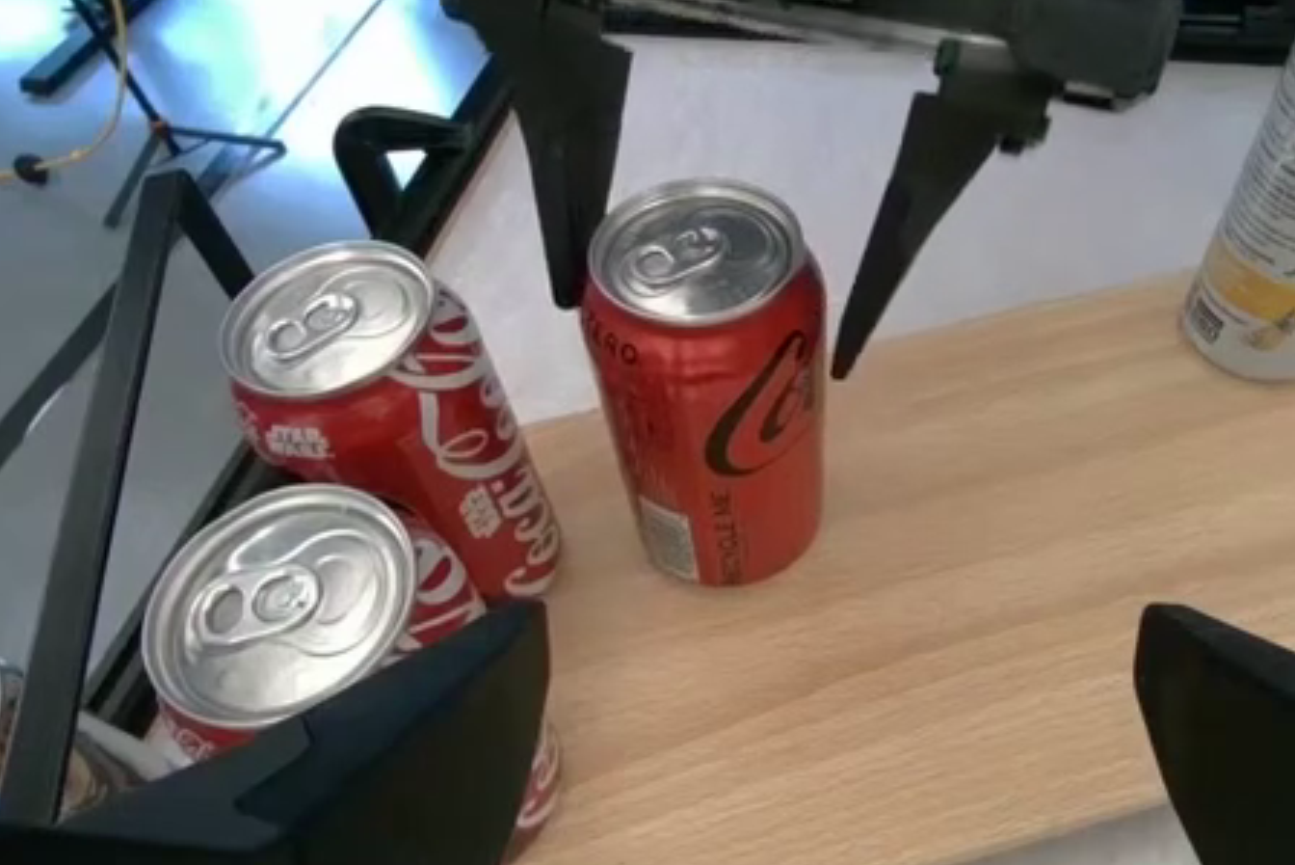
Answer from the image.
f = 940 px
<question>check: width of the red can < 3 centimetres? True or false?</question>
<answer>false</answer>
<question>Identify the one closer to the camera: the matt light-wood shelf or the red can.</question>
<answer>the red can</answer>
